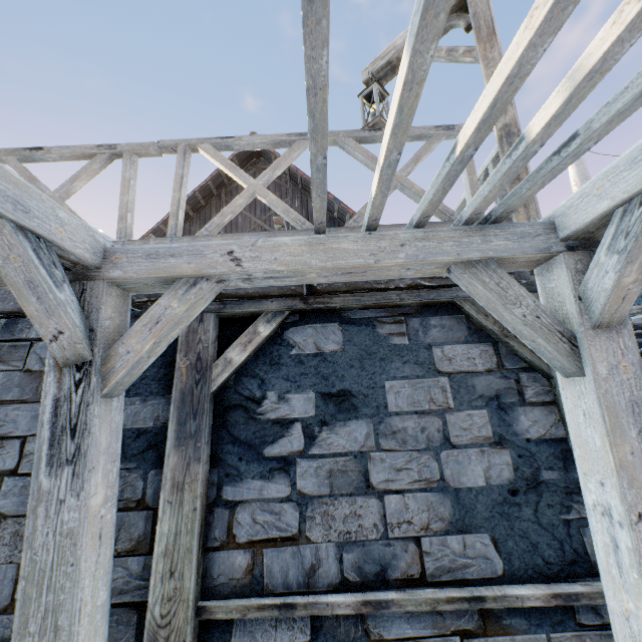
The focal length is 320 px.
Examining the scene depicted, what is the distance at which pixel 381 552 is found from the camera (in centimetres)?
200

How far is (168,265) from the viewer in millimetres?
1755

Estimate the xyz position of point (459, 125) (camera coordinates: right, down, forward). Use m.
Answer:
(1.24, -1.74, 2.86)

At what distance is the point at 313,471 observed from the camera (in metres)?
2.18

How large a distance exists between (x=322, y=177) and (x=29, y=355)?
2.75 metres

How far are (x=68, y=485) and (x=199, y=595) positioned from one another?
3.48 ft

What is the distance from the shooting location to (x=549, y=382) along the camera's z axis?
2.38 m

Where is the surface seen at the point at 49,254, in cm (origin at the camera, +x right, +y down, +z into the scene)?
(-121, -30, 143)

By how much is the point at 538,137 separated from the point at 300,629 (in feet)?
8.92

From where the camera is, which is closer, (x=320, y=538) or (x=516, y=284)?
(x=516, y=284)

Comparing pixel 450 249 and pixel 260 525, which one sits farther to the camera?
pixel 260 525

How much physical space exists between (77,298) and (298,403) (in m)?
1.49

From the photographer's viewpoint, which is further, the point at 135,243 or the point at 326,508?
the point at 135,243

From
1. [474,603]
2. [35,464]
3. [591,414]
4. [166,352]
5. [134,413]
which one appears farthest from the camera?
[166,352]

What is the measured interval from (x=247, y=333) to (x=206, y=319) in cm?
34

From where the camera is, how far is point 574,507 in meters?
2.08

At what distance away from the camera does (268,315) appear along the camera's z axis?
2.55m

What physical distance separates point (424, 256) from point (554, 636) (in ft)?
7.51

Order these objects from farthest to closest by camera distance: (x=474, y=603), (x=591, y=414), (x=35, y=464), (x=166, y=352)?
(x=166, y=352)
(x=474, y=603)
(x=591, y=414)
(x=35, y=464)

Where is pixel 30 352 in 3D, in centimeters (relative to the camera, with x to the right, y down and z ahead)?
(-231, 25, 255)

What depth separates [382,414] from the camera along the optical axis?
232 cm

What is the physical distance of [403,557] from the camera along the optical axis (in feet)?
6.53

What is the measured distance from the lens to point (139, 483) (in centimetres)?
218
